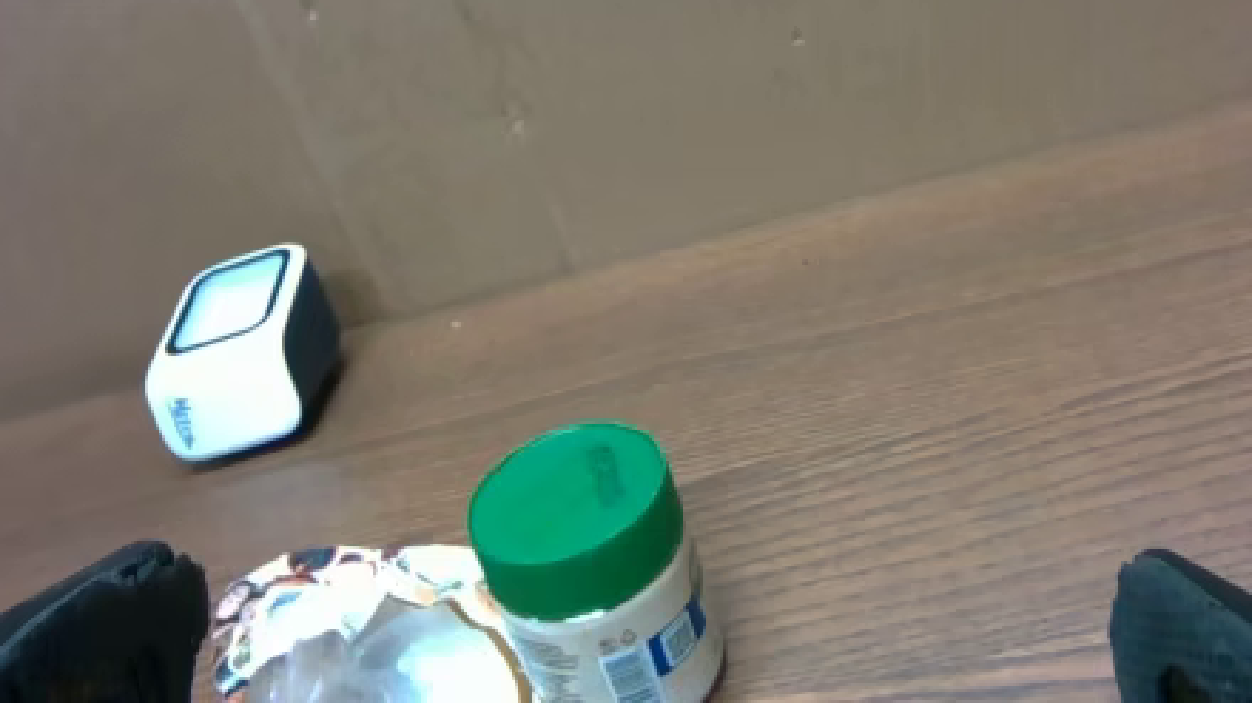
In reality, the green Knorr lid near [573, 510] is 62 mm wide.
The distance from the camera to the barcode near [630, 667] is 280 mm.
